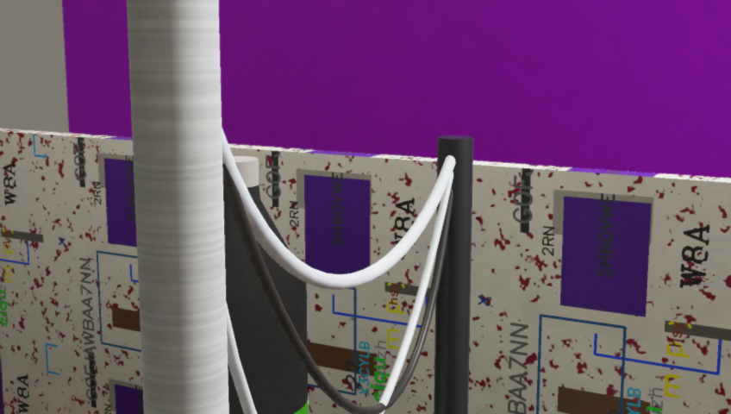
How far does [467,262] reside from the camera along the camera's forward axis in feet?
1.850

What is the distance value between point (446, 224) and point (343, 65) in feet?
12.891

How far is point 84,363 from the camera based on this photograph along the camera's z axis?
1.021 m

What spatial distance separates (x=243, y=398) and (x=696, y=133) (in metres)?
3.351

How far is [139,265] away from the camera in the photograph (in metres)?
0.293

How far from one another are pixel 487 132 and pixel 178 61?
376.5 centimetres

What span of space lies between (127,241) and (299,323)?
0.407 m

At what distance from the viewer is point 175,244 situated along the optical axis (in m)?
0.285

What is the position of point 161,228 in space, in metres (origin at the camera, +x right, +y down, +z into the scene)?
(-0.059, 0.006, 0.284)

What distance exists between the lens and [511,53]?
12.704ft

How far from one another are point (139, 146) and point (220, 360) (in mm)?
69

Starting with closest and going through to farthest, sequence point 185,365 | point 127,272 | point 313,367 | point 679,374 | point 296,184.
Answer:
point 185,365
point 313,367
point 679,374
point 296,184
point 127,272

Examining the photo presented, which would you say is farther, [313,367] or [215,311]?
[313,367]

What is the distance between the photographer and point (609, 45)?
360.9cm

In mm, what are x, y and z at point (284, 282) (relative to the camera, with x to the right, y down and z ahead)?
(-49, 46, 597)

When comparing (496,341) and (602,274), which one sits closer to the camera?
(602,274)

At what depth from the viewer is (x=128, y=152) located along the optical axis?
947mm

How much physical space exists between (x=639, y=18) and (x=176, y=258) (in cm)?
347.0

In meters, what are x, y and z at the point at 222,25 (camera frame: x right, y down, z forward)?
(-0.706, -0.899, 4.876)

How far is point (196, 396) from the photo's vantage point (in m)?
0.294

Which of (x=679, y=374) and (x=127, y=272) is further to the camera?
(x=127, y=272)

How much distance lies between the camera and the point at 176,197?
0.282 m

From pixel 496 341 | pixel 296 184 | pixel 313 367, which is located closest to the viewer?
pixel 313 367
